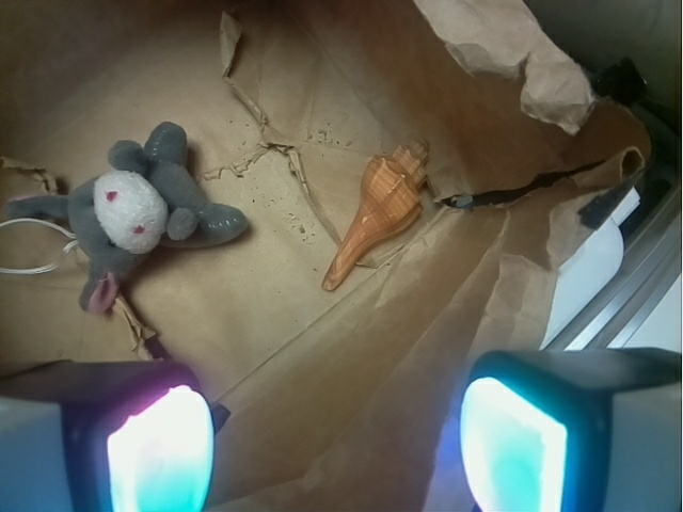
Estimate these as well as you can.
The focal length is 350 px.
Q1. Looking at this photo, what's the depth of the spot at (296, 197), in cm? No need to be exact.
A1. 19 centimeters.

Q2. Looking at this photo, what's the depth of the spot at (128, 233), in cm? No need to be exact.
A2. 13 centimeters.

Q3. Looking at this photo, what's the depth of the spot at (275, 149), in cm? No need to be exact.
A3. 19 centimeters.

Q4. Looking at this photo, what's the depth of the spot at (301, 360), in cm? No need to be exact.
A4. 18 centimeters.

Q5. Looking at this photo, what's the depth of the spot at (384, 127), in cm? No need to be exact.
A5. 19 centimeters.

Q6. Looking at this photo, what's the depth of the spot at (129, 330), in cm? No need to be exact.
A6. 17 centimeters.

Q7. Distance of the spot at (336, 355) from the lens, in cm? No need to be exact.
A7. 18 centimeters.

